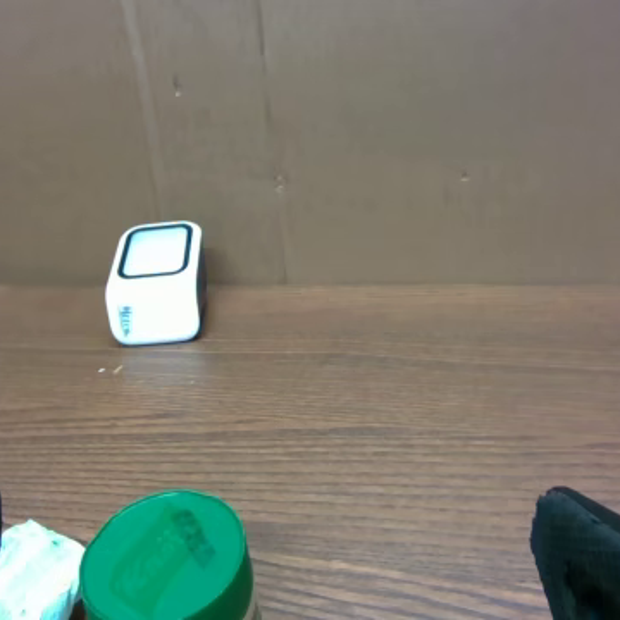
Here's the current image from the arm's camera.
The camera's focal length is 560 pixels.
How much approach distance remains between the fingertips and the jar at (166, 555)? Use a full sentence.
Depth-wise, along the approach, the jar at (166, 555) lies in front of the fingers by 8.6 centimetres.
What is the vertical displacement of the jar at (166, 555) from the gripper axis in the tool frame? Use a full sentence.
In the tool frame, the up-or-down offset from the tool line to the jar at (166, 555) is 10.7 centimetres down.
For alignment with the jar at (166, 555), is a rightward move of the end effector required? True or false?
False.
